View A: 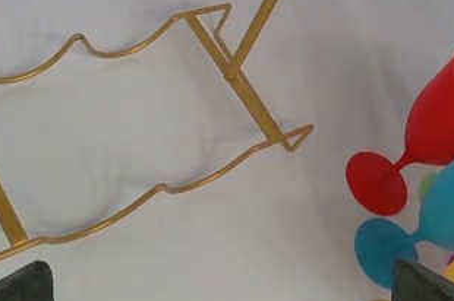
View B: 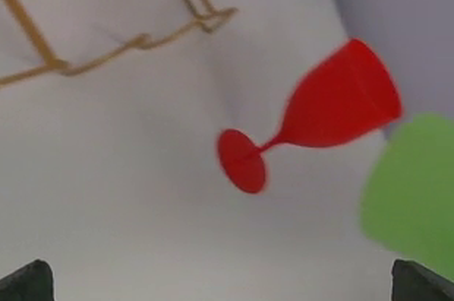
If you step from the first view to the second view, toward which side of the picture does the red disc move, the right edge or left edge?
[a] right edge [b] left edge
[b]
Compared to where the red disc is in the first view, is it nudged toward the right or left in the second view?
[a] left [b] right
[a]
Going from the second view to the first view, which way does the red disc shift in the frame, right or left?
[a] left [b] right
[b]
